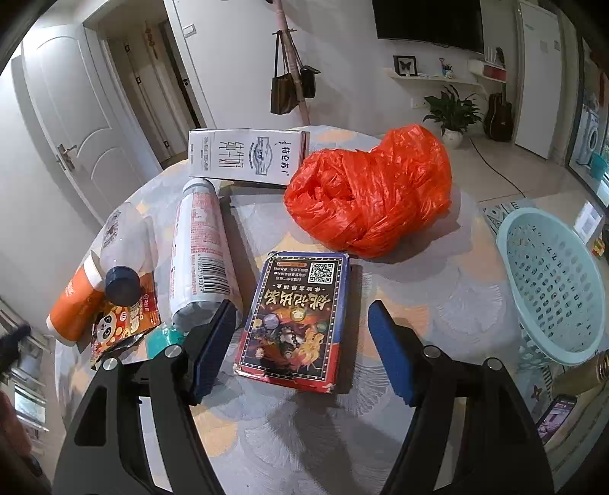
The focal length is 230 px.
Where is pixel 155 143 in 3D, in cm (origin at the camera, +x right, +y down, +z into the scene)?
(-202.2, -141.4, 248.1)

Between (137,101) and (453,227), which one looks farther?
(137,101)

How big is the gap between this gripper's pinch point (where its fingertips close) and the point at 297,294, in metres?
0.017

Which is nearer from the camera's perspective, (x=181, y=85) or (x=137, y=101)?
(x=137, y=101)

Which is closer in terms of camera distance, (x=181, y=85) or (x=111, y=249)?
(x=111, y=249)

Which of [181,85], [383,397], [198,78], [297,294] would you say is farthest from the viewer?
[181,85]

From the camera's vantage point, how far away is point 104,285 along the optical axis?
169 mm

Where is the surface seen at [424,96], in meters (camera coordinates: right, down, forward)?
(0.975, -1.221, 1.420)

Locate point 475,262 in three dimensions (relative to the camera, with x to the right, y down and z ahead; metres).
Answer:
(0.129, 0.012, 0.142)

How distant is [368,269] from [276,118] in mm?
1693

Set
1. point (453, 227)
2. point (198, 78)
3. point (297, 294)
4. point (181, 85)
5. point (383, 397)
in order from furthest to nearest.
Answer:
point (181, 85)
point (198, 78)
point (453, 227)
point (297, 294)
point (383, 397)

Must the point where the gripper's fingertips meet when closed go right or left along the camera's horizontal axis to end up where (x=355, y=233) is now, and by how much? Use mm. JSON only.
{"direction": "right", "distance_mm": 32}

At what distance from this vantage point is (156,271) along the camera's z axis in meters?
0.211

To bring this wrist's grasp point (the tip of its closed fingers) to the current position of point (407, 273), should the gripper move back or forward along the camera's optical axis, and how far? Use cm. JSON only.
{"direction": "forward", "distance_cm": 2.3}

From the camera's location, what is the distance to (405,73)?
127.3cm

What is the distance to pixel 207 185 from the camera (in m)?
0.225

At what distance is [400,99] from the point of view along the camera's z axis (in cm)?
146.2

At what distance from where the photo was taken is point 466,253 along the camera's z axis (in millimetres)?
149

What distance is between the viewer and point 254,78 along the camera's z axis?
4.191 ft

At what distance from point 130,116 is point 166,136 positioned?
44.47 inches

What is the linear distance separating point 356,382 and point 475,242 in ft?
0.456

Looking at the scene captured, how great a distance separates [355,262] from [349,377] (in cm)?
8.1

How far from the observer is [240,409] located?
117 mm

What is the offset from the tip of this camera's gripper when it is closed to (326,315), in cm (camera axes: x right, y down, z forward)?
(1.2, 0.3, 0.1)

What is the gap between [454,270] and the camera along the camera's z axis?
14.4 cm

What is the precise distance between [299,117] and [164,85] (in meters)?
2.115

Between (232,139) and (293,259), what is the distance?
0.459 ft
